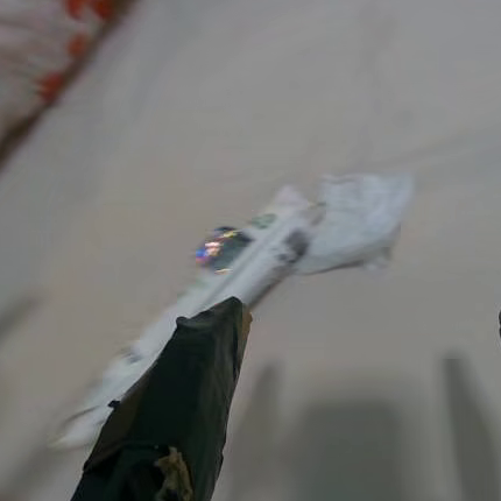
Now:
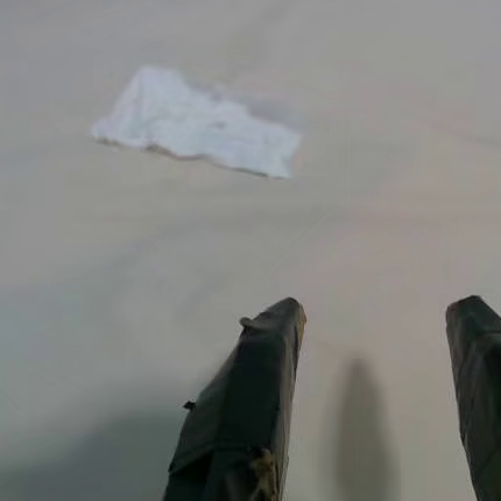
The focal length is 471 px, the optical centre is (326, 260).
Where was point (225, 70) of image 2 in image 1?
[370, 55]
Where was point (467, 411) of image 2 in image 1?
on the gripper
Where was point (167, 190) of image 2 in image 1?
[361, 168]
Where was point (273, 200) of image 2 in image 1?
[450, 151]
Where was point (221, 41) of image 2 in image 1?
[358, 31]
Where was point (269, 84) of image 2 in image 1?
[412, 53]
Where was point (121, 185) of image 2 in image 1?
[326, 174]
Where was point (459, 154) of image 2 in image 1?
out of view
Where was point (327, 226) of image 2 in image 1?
out of view
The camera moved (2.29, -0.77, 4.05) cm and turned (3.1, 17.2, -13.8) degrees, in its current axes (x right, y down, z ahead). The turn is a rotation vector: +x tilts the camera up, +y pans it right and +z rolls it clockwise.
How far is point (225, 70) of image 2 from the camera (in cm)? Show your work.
In image 1: (370, 55)
Lens distortion: small
With the camera's turn undone = (370, 55) rotated by (-3.1, -17.2, 13.8) degrees = (273, 83)
Parallax in x = 273 - 225 = 48 px
Pixels from centre = 273 - 326 = -53 px
Depth = (focal length * move right - pixels from centre * move ahead) / parallax = (471 * 2.29 - (-53) * 4.05) / 48 = (1078.59 - (-214.65)) / 48 = 1293.24 / 48 = 26.9 cm
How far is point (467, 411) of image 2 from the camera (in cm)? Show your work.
In image 1: it moves with the camera, so can't triangulate
Estimated depth ~ 8.8 cm
